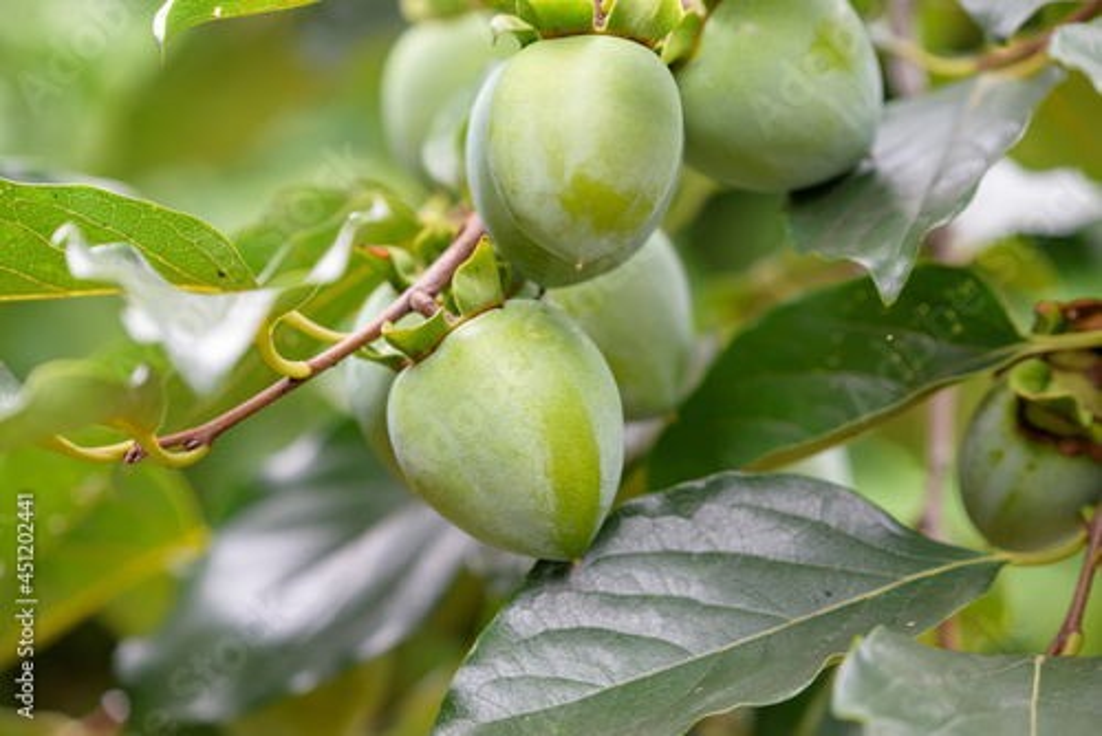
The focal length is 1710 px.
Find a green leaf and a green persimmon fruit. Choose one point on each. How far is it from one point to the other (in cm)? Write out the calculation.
Green leaf: pixel (834, 369), depth ~ 48.2 cm
Green persimmon fruit: pixel (512, 430), depth ~ 38.2 cm
Gap in the image plane ~ 8.9 cm
Depth gap = 48.2 - 38.2 = 10.0 cm
Total distance = sqrt(gap in the image plane**2 + depth gap**2) = sqrt(8.9**2 + 10.0**2) = 13.4 cm
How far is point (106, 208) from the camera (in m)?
0.410
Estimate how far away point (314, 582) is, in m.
0.592
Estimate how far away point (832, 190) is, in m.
0.458
